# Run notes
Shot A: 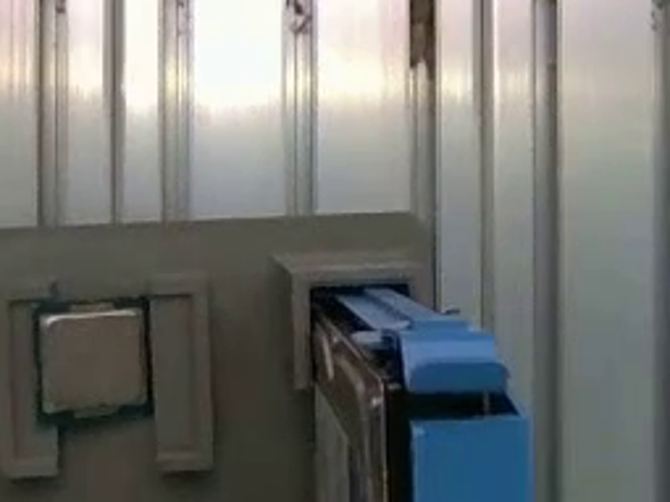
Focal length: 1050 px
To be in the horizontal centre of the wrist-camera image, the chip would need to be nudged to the right.
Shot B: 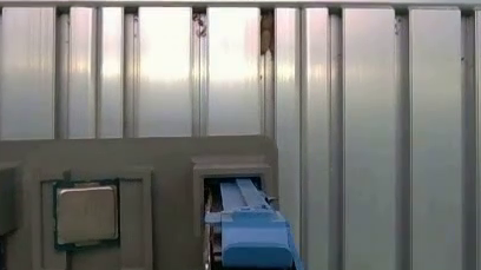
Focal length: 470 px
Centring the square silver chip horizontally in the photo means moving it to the right.
